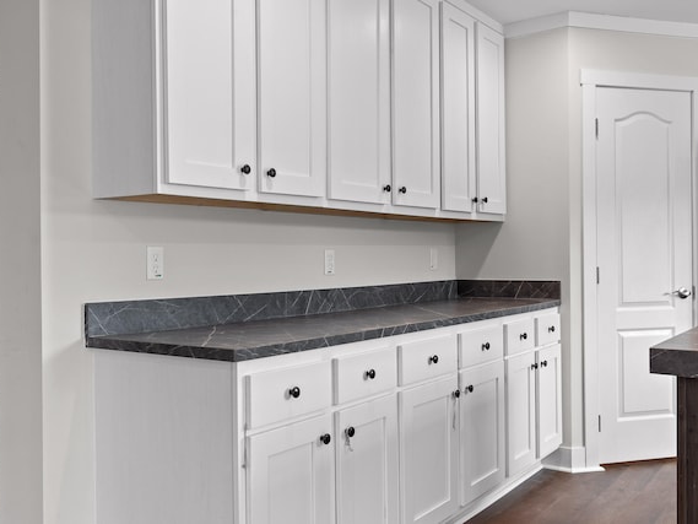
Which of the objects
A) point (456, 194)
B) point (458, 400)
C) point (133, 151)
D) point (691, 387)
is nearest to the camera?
point (691, 387)

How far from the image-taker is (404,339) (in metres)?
2.43

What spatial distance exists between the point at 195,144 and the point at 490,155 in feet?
6.79

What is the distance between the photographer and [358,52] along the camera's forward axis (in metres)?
2.72

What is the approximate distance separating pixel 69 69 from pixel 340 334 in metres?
1.18

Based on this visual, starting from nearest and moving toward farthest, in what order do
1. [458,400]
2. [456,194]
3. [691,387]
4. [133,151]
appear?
[691,387]
[133,151]
[458,400]
[456,194]

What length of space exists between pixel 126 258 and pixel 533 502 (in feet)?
7.12

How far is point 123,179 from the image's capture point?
2.08 m

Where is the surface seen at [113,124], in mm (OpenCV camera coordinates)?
(-728, -425, 2108)

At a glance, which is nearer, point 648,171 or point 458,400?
point 458,400

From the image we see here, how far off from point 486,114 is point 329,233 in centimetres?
121

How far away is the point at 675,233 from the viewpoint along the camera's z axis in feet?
12.5

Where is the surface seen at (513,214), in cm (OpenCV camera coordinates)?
(94, -27, 388)

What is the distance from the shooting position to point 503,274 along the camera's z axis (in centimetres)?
390

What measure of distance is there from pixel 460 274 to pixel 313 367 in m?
2.19

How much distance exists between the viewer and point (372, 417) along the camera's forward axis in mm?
2253

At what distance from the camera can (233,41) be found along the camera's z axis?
7.17ft

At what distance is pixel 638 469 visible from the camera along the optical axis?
3.63m

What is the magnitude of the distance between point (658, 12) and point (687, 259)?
4.46 ft

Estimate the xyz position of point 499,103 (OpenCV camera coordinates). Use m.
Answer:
(0.85, -0.89, 3.81)

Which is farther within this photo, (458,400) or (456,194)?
(456,194)

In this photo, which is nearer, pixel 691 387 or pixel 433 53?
pixel 691 387

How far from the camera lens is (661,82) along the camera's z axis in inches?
149
